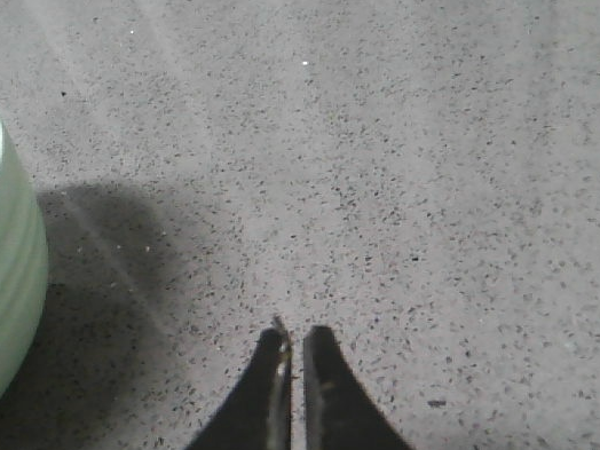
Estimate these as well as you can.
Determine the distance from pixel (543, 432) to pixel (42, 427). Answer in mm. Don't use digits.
One hundred ninety-one millimetres
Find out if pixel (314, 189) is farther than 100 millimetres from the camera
Yes
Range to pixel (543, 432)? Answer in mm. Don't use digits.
One hundred eighty-eight millimetres
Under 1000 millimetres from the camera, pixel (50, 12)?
Yes
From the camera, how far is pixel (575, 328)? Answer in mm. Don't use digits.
Two hundred nine millimetres
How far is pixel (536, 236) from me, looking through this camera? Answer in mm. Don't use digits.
Two hundred forty millimetres
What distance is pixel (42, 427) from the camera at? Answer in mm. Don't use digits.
Two hundred thirty-two millimetres
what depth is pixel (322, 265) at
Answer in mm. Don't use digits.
Two hundred fifty-six millimetres
